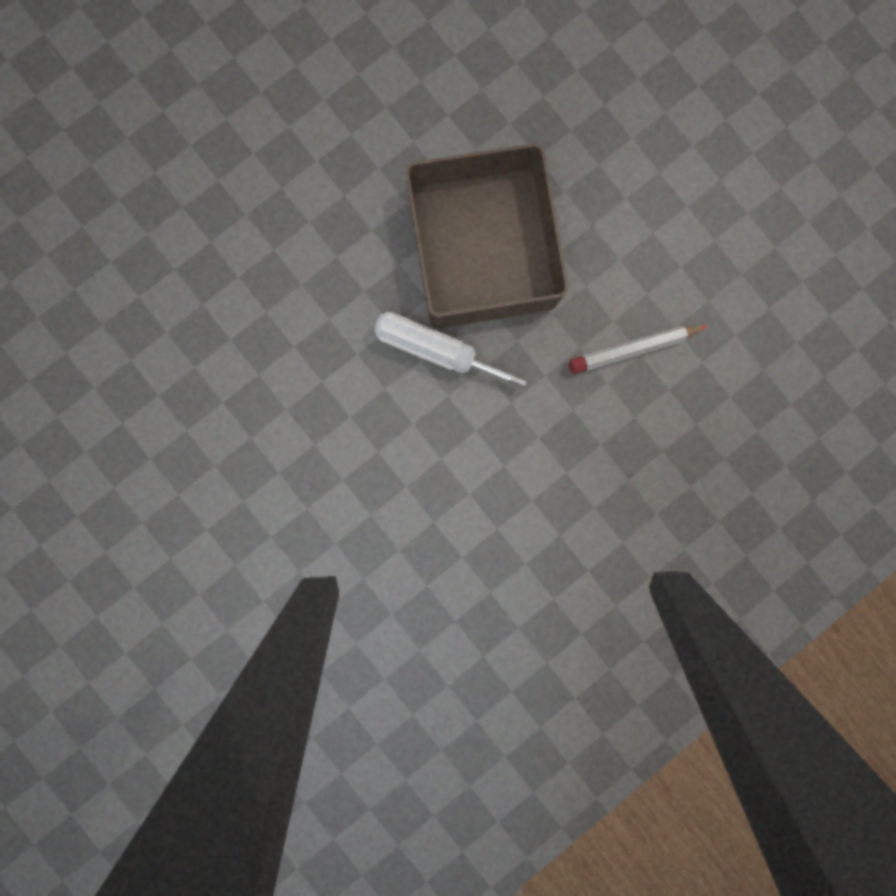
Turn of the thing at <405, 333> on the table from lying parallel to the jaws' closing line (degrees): 23
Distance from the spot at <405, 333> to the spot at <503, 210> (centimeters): 10.4
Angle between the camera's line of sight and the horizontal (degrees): 88
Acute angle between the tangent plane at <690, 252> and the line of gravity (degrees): 90
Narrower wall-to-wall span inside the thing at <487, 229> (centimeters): 7.9
